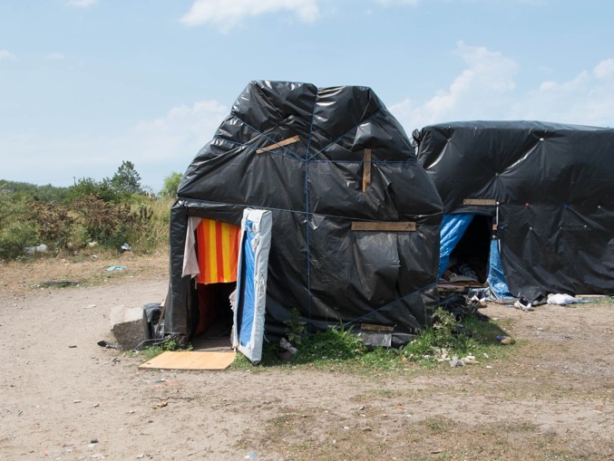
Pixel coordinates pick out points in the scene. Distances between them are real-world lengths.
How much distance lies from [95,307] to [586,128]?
10157mm

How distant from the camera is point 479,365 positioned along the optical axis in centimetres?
732

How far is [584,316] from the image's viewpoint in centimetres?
1055

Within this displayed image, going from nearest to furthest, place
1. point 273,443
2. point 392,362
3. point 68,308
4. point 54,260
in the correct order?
1. point 273,443
2. point 392,362
3. point 68,308
4. point 54,260

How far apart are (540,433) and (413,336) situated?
3014mm

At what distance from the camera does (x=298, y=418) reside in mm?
5369

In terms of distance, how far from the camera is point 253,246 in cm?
733

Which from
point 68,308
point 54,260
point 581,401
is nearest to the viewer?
point 581,401

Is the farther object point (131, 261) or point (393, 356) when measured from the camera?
point (131, 261)

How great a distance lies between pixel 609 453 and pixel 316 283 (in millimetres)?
4213

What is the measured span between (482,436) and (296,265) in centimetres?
369

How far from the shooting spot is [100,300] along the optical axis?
38.0 feet

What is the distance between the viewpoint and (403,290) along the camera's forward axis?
26.3 feet

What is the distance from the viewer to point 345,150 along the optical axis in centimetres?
814

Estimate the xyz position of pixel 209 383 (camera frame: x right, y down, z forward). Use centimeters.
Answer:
(-106, 166, 658)

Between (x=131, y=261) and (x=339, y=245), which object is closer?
(x=339, y=245)

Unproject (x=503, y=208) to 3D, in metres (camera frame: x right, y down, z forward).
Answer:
(3.92, -0.43, 12.23)

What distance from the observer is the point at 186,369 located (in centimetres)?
704

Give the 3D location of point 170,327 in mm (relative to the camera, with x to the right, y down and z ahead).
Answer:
(-1793, 1280, 8051)

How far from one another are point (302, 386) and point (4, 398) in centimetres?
301

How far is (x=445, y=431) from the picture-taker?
16.5ft

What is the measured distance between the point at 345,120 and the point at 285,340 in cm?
297

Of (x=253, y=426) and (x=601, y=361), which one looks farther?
(x=601, y=361)
